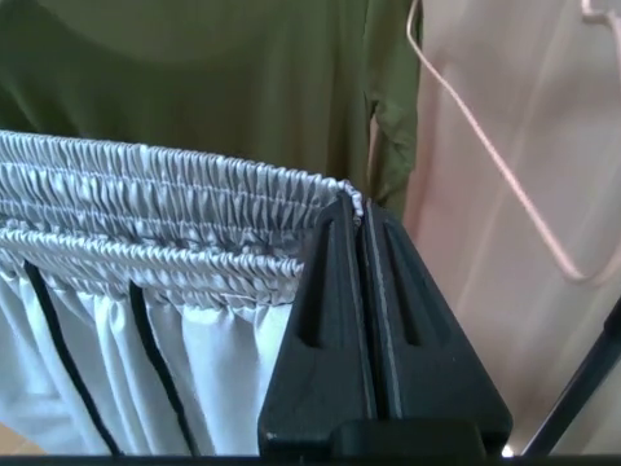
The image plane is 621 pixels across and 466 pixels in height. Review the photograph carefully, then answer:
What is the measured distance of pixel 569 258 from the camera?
54.6 centimetres

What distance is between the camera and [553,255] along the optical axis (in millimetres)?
533

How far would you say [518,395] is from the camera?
0.763 metres

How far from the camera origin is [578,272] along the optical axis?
1.789ft

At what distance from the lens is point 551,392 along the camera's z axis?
2.373ft

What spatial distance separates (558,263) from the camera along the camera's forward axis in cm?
53.9

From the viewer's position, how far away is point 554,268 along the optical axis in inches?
22.11

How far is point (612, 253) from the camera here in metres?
0.521
